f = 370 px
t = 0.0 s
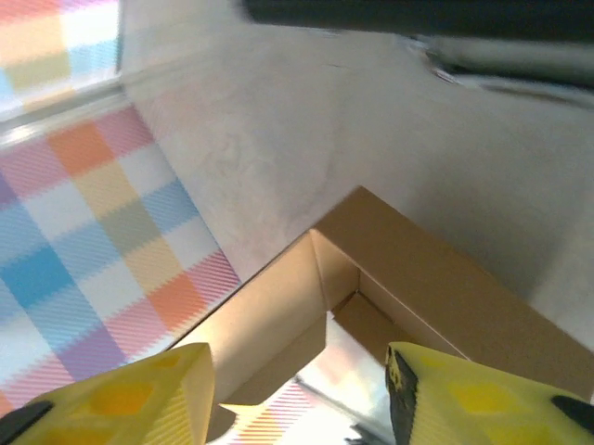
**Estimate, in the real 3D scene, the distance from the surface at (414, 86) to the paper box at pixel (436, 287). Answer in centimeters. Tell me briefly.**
Estimated: 12 cm.

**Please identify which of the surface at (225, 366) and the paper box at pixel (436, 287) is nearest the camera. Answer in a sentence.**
I'd say the paper box at pixel (436, 287).

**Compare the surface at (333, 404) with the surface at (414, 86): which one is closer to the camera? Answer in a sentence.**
The nearer one is the surface at (414, 86).

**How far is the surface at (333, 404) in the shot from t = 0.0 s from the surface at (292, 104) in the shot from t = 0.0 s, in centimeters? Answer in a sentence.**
That's roughly 58 cm.

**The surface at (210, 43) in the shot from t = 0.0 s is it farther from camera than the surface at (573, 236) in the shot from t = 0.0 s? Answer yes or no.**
yes

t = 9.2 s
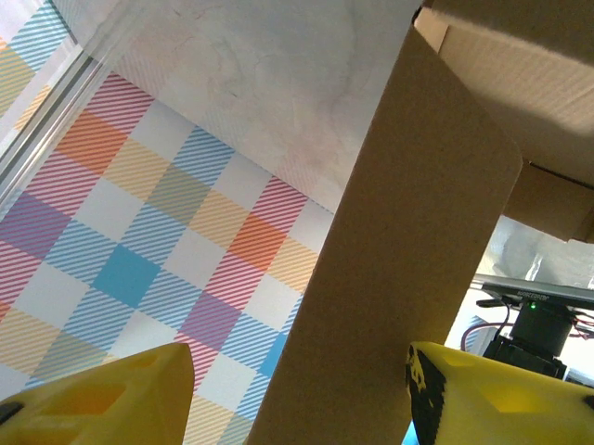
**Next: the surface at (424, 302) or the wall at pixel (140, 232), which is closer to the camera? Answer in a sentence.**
The surface at (424, 302) is closer to the camera.

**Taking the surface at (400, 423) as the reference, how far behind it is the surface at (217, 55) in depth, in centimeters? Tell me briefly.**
Just about 26 cm.

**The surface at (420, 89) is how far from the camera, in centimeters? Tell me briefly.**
Around 9 cm.

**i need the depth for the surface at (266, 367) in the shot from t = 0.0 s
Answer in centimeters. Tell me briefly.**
Roughly 34 cm from the viewpoint.

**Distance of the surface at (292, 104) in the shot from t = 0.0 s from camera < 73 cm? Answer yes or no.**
yes

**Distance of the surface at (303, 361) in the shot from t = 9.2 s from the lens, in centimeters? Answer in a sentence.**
The surface at (303, 361) in the shot from t = 9.2 s sits about 9 cm away.

